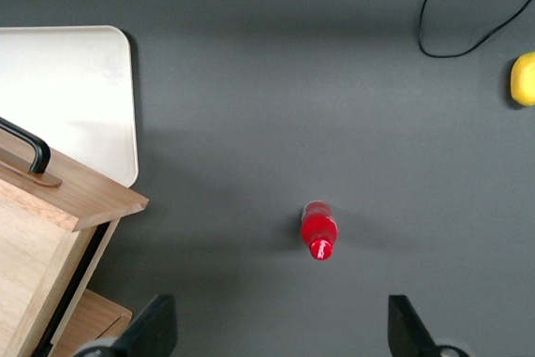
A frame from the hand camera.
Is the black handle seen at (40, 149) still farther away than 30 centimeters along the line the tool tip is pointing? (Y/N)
N.
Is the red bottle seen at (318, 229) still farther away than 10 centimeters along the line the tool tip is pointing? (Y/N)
Y.
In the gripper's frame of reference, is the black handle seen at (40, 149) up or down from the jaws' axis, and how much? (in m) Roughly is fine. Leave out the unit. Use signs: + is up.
+0.06
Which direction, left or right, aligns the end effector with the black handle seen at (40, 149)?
left
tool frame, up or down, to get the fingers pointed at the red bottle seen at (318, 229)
down
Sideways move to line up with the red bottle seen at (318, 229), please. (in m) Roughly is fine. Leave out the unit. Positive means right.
+0.03
